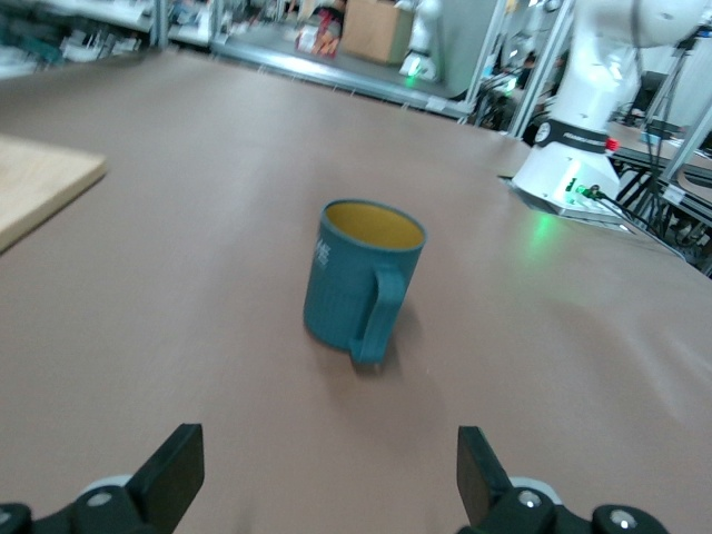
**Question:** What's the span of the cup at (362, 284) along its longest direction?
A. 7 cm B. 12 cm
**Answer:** B

